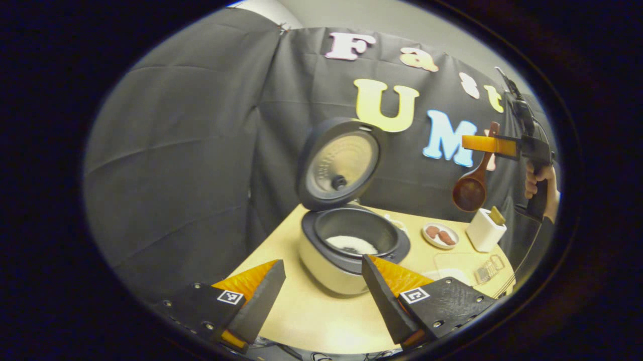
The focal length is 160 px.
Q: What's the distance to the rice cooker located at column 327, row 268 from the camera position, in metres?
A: 0.291 m
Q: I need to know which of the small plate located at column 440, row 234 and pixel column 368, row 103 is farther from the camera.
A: Pixel column 368, row 103
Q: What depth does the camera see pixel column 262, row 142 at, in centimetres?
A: 85.9 cm
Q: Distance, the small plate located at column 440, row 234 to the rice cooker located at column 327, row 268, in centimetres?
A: 66.1 cm
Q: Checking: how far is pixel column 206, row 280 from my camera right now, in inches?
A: 22.7 in
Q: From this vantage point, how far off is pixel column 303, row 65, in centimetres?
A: 68.4 cm
